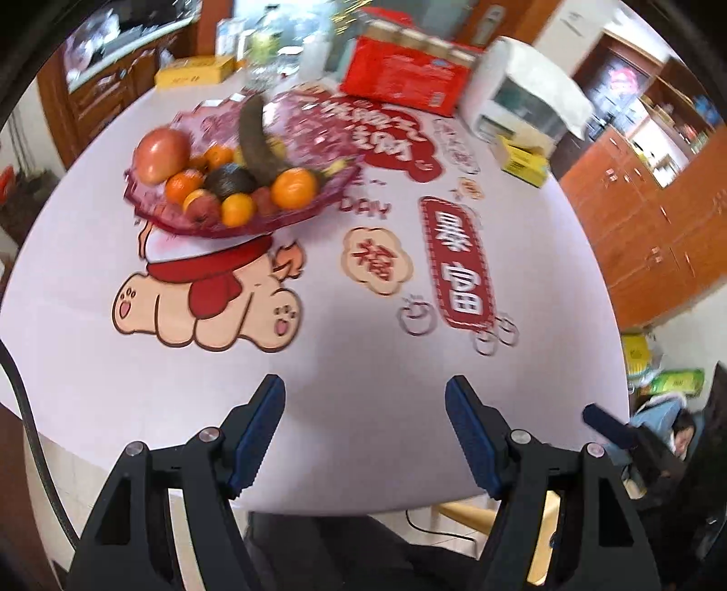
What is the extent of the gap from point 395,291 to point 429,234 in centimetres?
10.9

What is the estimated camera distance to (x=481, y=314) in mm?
321

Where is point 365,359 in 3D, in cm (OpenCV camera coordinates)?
(0.4, 4.7, 25.7)

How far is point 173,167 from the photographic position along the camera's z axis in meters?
0.203

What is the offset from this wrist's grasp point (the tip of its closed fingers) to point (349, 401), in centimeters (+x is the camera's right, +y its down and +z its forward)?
(-1.1, 4.7, 10.7)

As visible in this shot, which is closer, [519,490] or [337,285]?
[519,490]

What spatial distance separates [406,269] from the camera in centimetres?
31.4

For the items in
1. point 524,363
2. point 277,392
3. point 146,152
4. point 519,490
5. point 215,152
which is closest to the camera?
point 519,490

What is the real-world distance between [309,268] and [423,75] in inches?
20.80

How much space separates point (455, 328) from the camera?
301mm

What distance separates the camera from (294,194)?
0.230m

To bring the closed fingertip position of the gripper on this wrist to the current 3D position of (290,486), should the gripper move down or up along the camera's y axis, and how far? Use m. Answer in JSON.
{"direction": "down", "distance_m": 0.112}

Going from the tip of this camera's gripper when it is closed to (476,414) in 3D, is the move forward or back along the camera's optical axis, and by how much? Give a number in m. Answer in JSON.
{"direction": "back", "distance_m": 0.045}

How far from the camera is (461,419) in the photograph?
91 millimetres

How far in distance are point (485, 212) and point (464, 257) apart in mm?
134

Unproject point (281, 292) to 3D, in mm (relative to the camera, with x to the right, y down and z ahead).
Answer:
(-78, -16, 261)

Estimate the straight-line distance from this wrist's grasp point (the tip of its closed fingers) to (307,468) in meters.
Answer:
0.130

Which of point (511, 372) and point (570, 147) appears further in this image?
point (570, 147)

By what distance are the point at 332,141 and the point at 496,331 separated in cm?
31.4

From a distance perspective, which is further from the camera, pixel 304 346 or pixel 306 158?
pixel 306 158

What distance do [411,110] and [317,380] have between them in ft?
2.033

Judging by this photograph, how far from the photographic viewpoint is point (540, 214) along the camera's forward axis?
49.4 cm

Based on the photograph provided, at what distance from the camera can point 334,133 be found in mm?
304

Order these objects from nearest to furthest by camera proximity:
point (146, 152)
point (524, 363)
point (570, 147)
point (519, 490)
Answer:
point (519, 490), point (146, 152), point (524, 363), point (570, 147)

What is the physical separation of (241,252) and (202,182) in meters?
0.089

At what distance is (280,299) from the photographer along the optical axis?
0.844ft

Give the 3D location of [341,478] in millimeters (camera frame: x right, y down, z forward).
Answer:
(-17, 144, 207)
